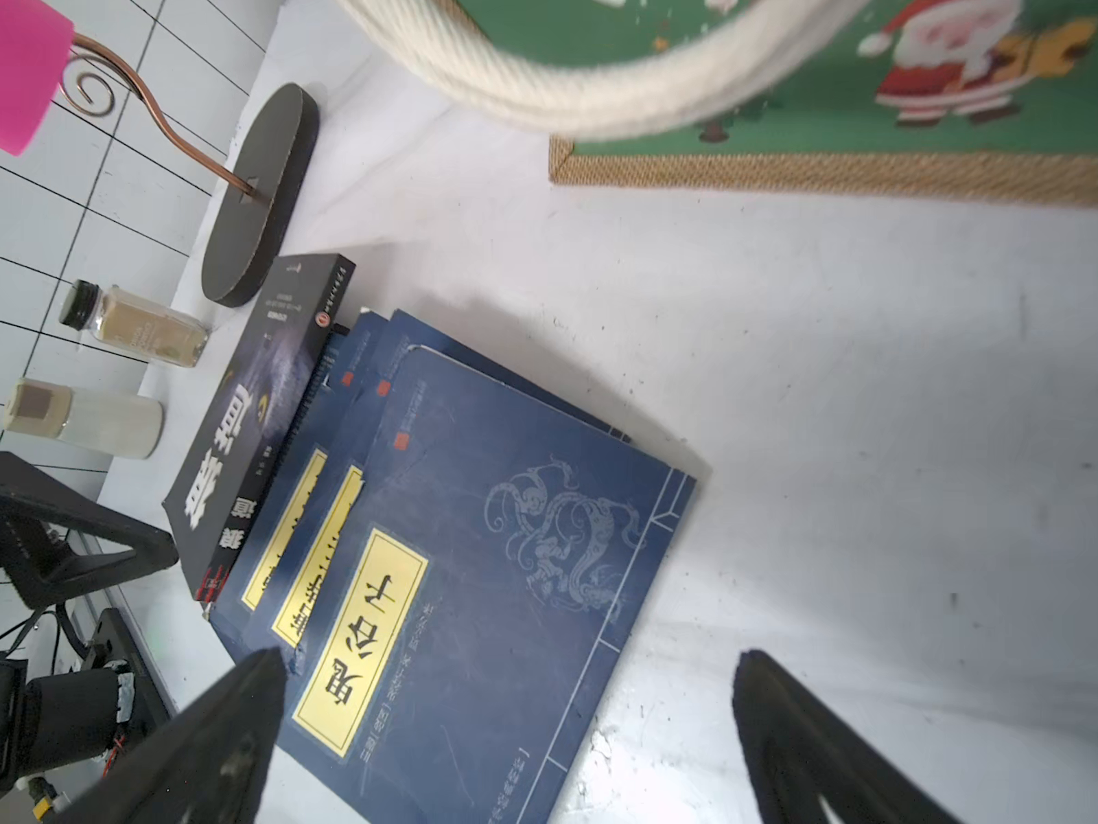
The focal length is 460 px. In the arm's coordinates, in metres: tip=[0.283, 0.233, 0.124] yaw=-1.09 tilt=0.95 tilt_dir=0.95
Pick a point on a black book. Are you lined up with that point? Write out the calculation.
Black book: pixel (266, 421)
Going straight down, the gripper lands at: (655, 636)
Gap right in the image ≈ -0.207 m
Gap up in the image ≈ 0.103 m
Image right, in the arm's axes = (cos(yaw), sin(yaw)) = (cos(-1.09), sin(-1.09)) = (0.462, -0.887)
Image up, in the arm's axes = (-sin(yaw), cos(yaw)) = (0.887, 0.462)
Move = gap right × image right + gap up × image up = -0.207 × (0.462, -0.887) + 0.103 × (0.887, 0.462) = (-0.004, 0.231) m
Goal = tip + move = (0.283, 0.233) + (-0.004, 0.231) = (0.279, 0.464) m
Length of the move = √((-0.004)² + 0.231²) = 0.231 m
Lined up (within 0.02 m)? 0.231 ≥ 0.02, so no
